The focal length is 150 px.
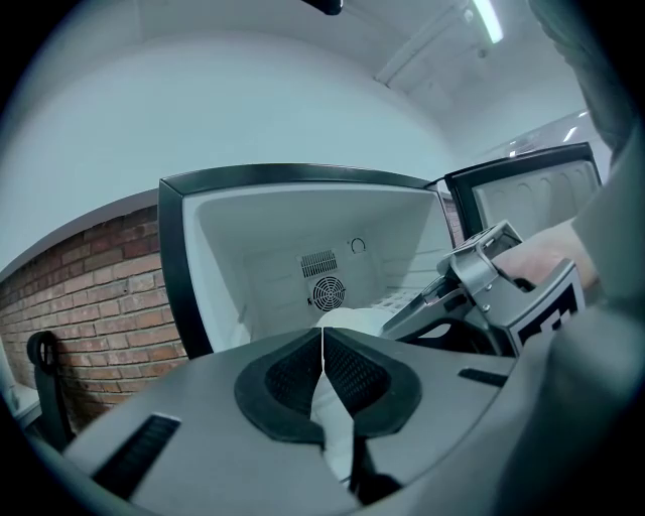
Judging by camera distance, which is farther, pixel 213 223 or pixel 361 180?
pixel 361 180

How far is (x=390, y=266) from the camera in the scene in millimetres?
370

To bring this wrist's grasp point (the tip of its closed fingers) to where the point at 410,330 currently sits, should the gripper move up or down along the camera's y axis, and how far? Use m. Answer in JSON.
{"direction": "down", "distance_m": 0.021}

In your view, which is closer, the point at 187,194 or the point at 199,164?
the point at 187,194

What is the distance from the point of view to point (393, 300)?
31.1 centimetres

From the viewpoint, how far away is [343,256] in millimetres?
373

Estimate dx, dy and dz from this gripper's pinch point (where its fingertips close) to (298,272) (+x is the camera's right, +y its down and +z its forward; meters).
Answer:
(-0.059, -0.019, 0.214)

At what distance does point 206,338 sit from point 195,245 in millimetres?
67

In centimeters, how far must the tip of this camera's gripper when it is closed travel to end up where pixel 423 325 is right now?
9.3

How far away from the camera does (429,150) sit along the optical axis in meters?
1.04

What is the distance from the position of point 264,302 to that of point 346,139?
2.321 feet

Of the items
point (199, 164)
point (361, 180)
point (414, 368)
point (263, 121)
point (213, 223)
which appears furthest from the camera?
point (263, 121)

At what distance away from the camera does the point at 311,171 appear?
0.426ft

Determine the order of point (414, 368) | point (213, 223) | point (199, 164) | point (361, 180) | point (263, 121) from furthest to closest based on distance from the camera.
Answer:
point (263, 121) → point (199, 164) → point (361, 180) → point (213, 223) → point (414, 368)

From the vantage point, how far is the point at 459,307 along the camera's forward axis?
11.1 cm

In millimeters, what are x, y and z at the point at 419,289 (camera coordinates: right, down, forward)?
(223, 76, 310)

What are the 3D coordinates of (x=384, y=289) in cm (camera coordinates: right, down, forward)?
(17.1, 9.2, 39.6)

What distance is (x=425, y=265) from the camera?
0.29m

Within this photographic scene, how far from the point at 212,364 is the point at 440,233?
354 millimetres

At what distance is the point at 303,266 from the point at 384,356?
279 mm

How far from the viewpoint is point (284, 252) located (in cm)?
31.7

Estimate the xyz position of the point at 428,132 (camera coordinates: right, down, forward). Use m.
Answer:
(1.172, -1.371, 1.188)

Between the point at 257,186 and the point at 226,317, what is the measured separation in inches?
4.48

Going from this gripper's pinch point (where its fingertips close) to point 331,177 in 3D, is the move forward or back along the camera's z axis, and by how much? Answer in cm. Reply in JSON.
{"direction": "forward", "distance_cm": 2.8}

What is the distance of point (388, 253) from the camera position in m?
0.36

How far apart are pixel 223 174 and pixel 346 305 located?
1.122ft
